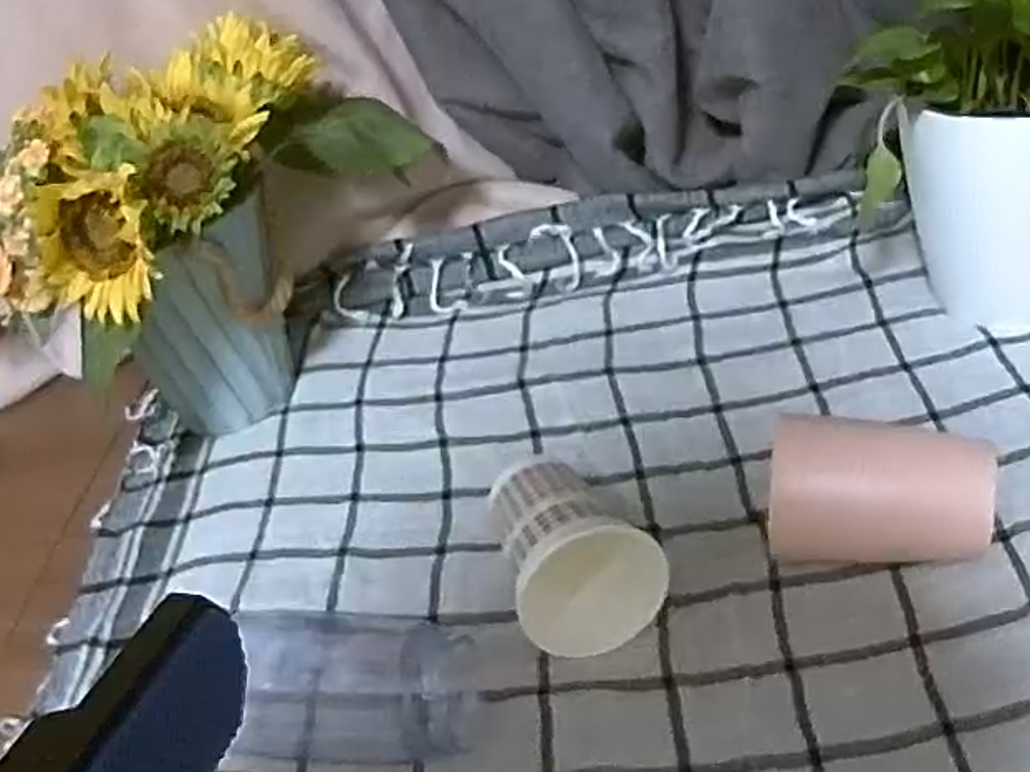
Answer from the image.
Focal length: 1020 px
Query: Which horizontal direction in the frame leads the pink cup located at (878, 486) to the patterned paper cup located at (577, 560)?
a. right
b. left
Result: b
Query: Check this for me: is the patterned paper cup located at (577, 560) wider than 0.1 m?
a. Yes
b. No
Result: b
